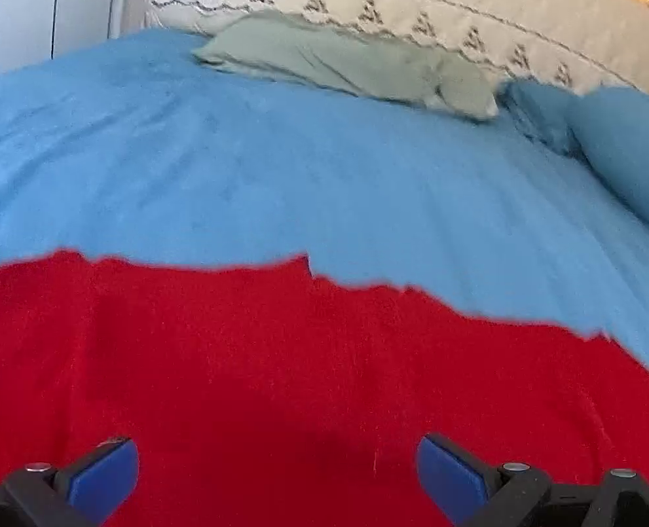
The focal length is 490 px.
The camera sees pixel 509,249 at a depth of 17.3 inches.
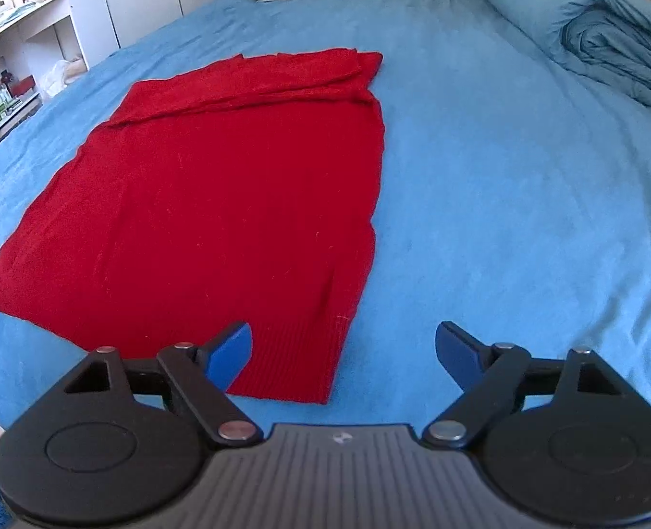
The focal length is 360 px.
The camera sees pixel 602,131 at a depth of 14.8 inches.
